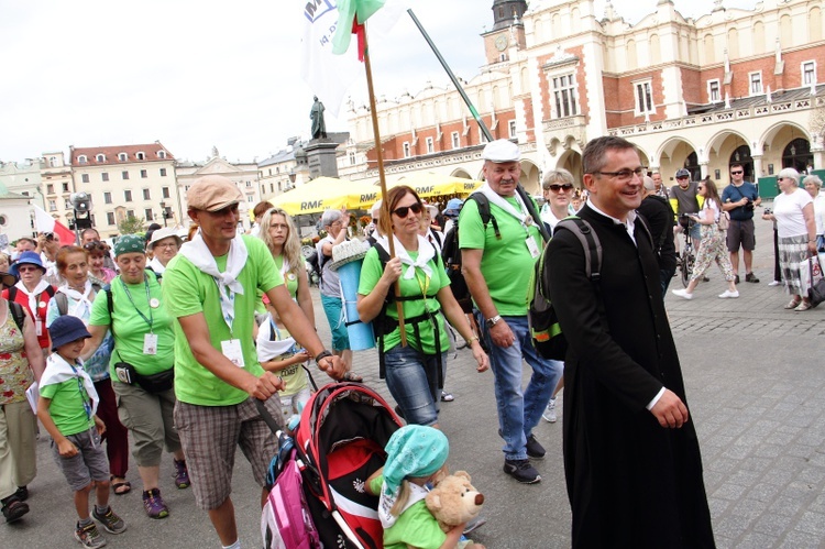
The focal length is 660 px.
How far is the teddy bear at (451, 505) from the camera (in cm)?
265.4
